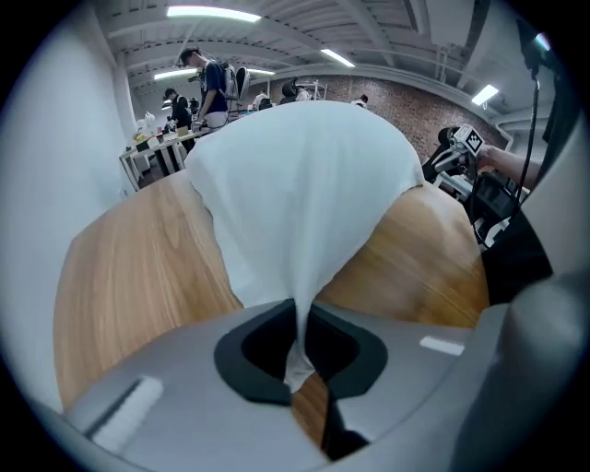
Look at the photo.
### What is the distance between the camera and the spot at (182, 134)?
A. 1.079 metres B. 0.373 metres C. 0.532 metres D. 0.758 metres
A.

